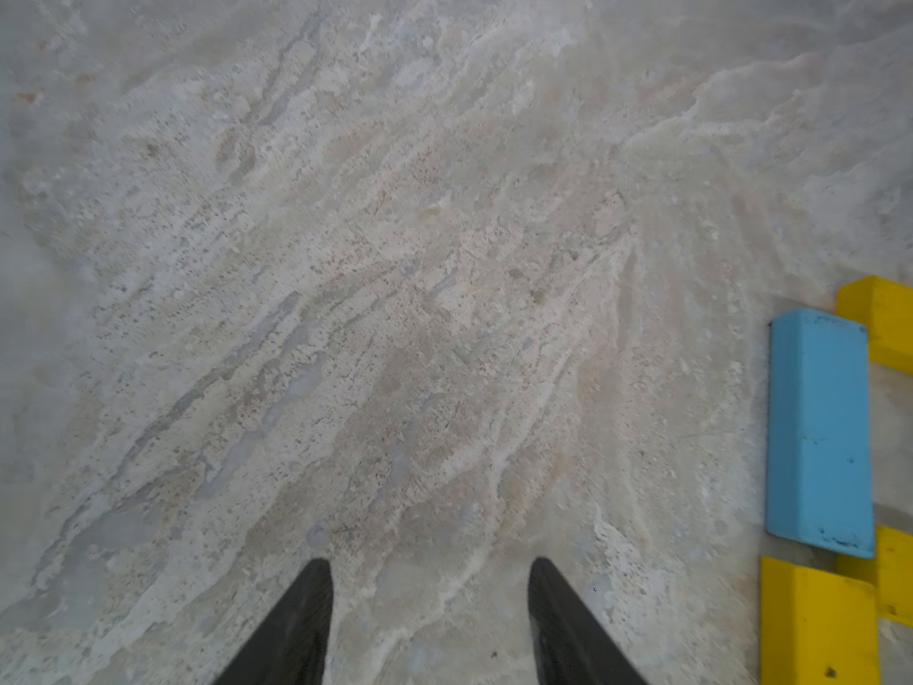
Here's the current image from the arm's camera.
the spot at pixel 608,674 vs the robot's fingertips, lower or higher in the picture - lower
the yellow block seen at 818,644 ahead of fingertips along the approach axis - 1.4 cm
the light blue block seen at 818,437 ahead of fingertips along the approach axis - 5.8 cm
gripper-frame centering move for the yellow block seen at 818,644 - right by 13.3 cm; down by 5.5 cm
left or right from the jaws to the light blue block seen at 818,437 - right
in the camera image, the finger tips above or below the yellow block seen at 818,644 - above
